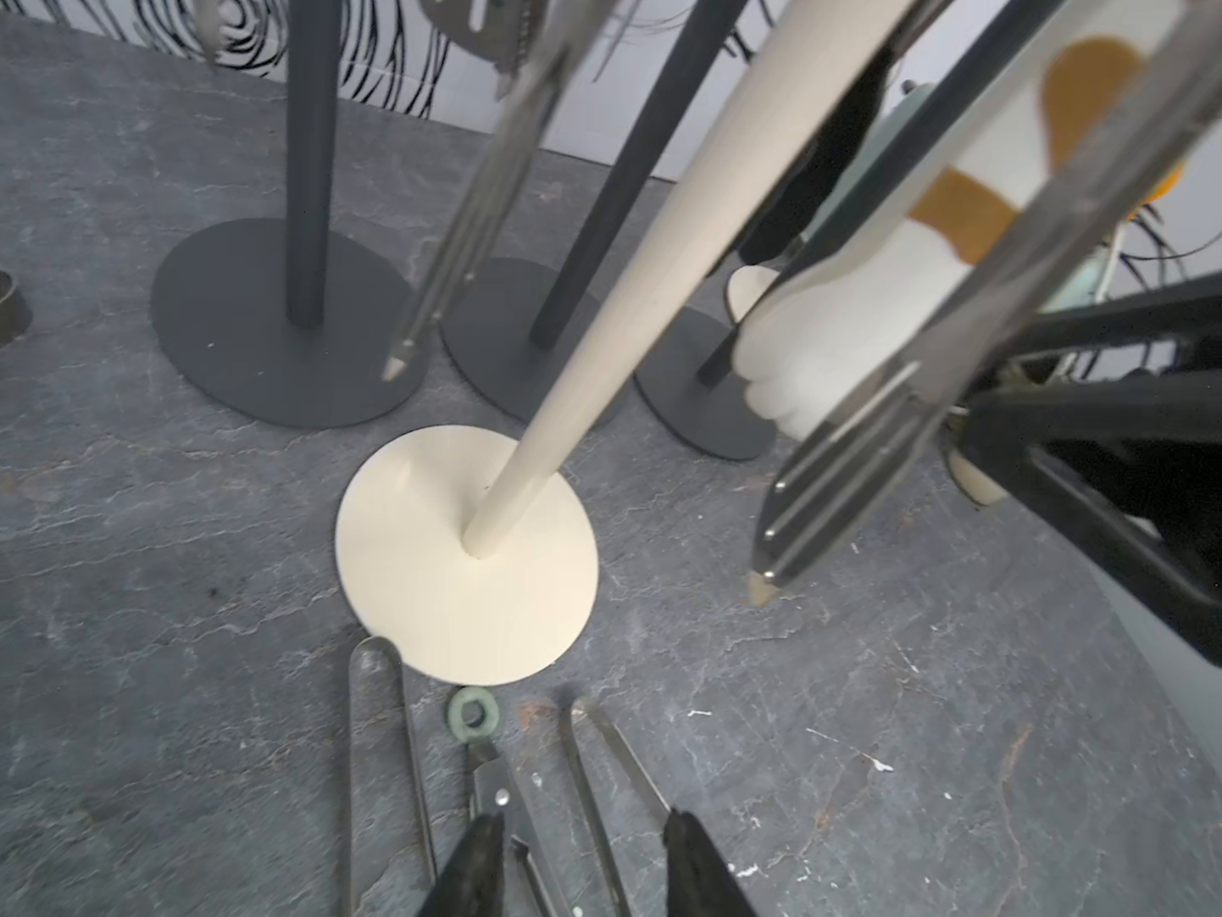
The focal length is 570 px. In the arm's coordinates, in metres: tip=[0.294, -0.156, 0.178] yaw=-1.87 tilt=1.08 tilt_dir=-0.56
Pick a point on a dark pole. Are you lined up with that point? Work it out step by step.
Dark pole: pixel (306, 121)
Spot straight below the gripper: (396, 863)
Error right in the picture ≈ -0.095 m
Error up in the picture ≈ 0.240 m
Picture right, in the arm's axes = (cos(yaw), sin(yaw)) = (cos(-1.87), sin(-1.87)) = (-0.295, -0.956)
Picture up, in the arm's axes = (-sin(yaw), cos(yaw)) = (0.956, -0.295)
Move = error right · picture right + error up · picture up = -0.095 · (-0.295, -0.956) + 0.240 · (0.956, -0.295) = (0.257, 0.020) m
Goal = tip + move = (0.294, -0.156) + (0.257, 0.020) = (0.551, -0.136) m
Distance to move = √(0.257² + 0.020²) = 0.258 m
Lined up (within 0.02 m)? 0.258 ≥ 0.02, so no
